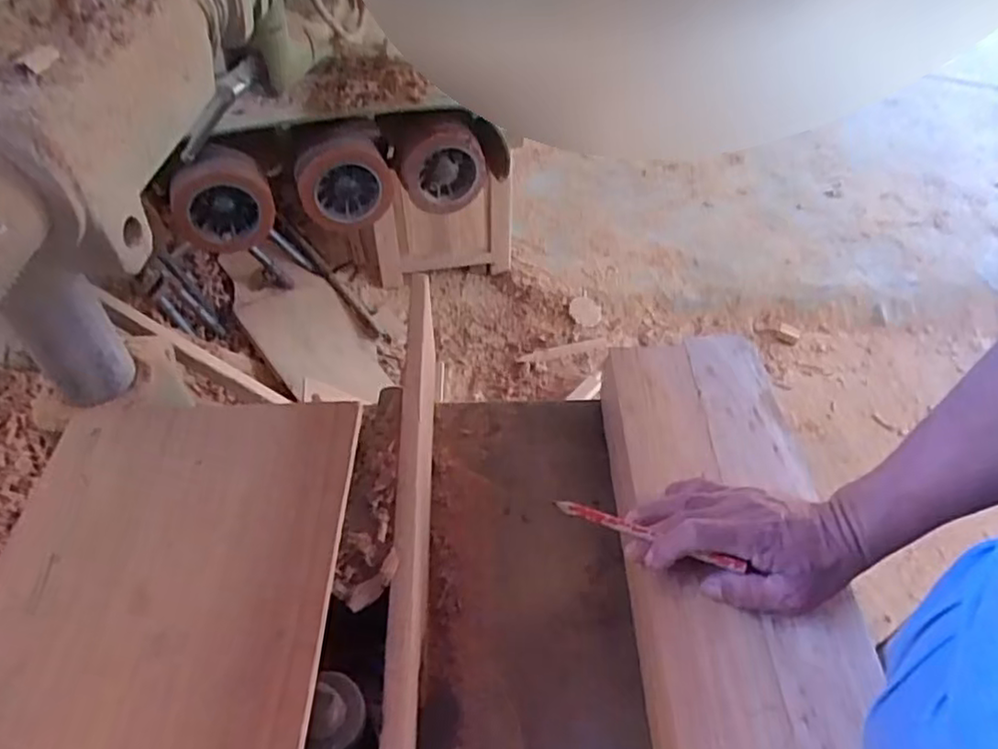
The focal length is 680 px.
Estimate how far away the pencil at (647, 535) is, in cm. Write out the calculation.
Edges: (554, 502), (753, 571)
True size parallel to the image plane ≈ 15.9 cm
Size in the image = √((753 − 554)² + (571 − 502)²) = 211 px
Distance = focal length × true size ÷ size in the image = 680 × 15.9 ÷ 211 = 51.2 cm
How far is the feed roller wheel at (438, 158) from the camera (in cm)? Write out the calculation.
Edges: (442, 115), (442, 214)
True size parallel to the image plane ≈ 12.8 cm
Size in the image = 214 − 115 = 99 px
Distance = focal length × true size ÷ size in the image = 680 × 12.8 ÷ 99 = 87.9 cm
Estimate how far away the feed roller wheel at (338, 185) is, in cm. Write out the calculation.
Edges: (344, 126), (344, 231)
True size parallel to the image plane ≈ 13.2 cm
Size in the image = 231 − 126 = 105 px
Distance = focal length × true size ÷ size in the image = 680 × 13.2 ÷ 105 = 85.5 cm
